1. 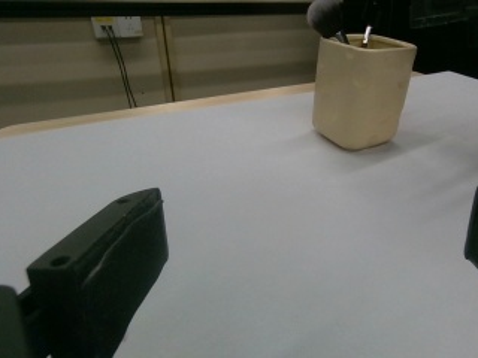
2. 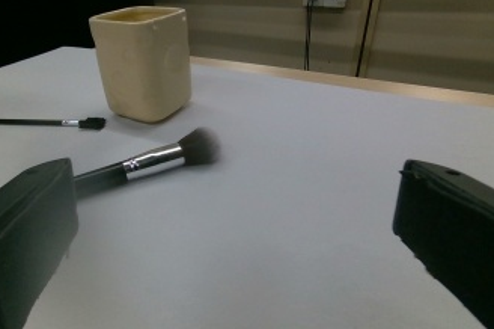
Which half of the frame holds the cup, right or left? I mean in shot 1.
Right.
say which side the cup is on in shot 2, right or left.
Left.
